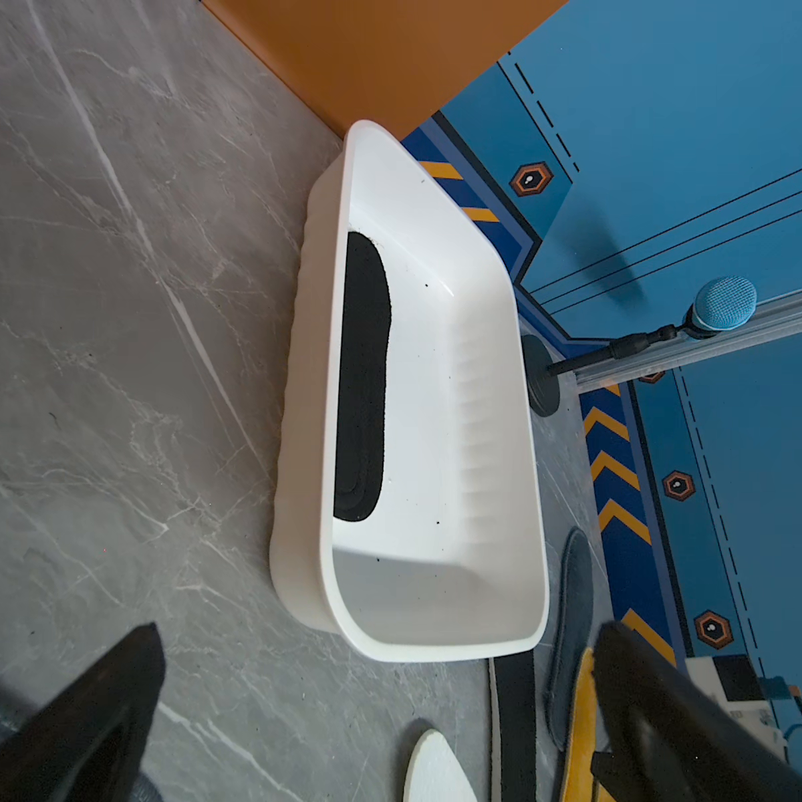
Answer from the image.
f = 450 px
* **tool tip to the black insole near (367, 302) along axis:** 30.8 centimetres
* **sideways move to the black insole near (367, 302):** left: 1.3 centimetres
